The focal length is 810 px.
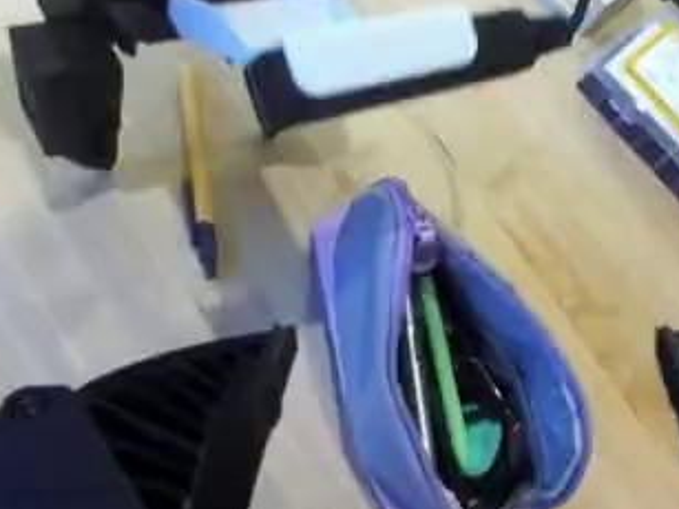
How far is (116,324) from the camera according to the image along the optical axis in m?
0.467

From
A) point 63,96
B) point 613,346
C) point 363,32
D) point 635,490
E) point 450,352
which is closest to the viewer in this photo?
point 363,32

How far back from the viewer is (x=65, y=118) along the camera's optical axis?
42.4 cm

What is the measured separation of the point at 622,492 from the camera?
1.673 ft

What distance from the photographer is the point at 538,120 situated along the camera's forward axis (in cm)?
62.1

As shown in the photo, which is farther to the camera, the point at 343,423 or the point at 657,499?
the point at 657,499

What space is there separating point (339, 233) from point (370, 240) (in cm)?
4.4

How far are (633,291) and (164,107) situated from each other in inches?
13.80

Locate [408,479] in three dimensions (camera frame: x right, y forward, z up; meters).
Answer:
(0.035, 0.413, -0.115)

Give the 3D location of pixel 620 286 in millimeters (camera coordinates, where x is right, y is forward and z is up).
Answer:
(208, 578, -24)

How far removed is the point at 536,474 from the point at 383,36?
0.264 metres

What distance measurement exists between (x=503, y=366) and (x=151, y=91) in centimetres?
27.7

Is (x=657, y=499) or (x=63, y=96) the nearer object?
(x=63, y=96)

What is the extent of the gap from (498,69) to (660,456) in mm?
327

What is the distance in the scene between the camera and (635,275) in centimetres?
58.8

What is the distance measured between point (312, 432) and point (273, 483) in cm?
3.6

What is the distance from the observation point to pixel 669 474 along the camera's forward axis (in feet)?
1.722

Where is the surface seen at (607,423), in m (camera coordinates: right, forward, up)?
(0.181, 0.528, -0.115)

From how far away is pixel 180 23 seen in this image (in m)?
0.388

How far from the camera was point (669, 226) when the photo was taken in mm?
617

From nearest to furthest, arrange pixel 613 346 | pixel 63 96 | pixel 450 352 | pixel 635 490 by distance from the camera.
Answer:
pixel 63 96 → pixel 450 352 → pixel 635 490 → pixel 613 346

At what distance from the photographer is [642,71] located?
2.064 feet
